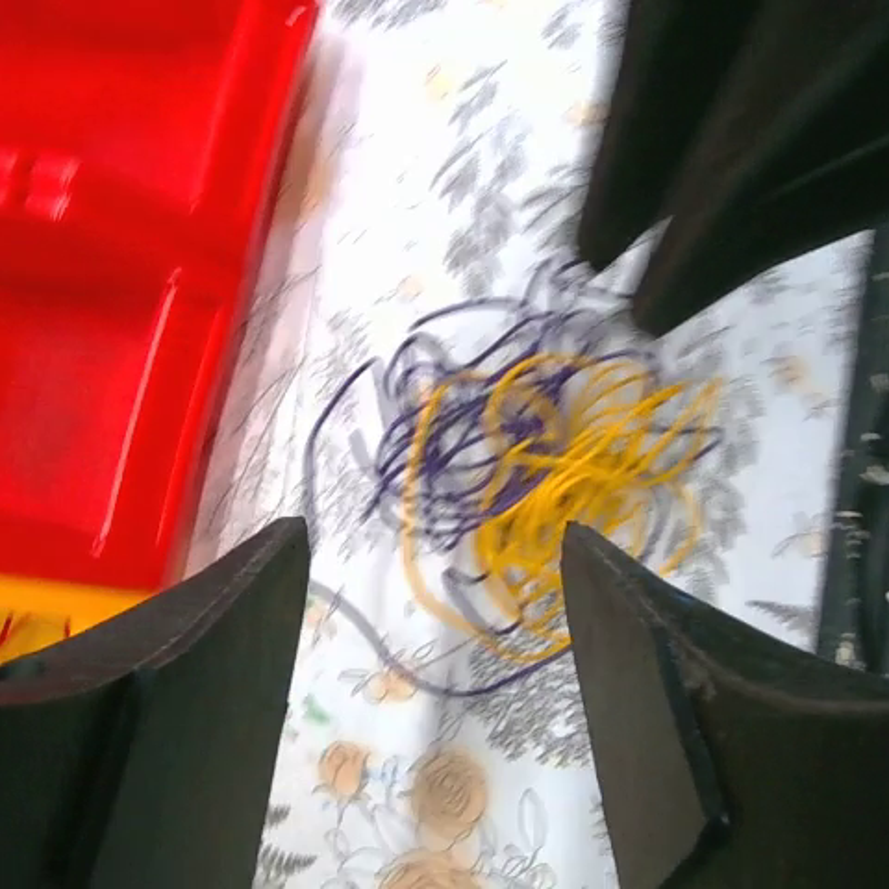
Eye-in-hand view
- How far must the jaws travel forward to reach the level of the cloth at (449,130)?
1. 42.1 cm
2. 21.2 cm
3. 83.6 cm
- 2.
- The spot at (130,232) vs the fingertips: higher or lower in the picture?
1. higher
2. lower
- 1.
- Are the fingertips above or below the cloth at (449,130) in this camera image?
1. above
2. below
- 2.
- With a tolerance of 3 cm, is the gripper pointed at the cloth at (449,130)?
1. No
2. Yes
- 2.
